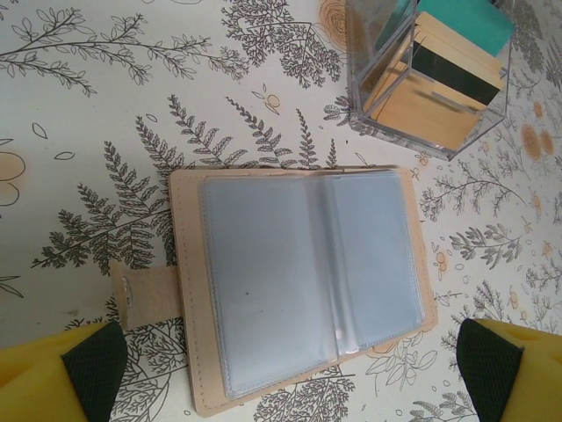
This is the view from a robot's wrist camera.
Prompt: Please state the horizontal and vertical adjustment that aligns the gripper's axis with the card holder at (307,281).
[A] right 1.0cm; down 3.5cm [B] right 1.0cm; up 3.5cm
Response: [A] right 1.0cm; down 3.5cm

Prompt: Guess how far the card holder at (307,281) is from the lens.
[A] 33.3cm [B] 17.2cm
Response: [B] 17.2cm

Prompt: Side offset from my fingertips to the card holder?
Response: right 1.0cm

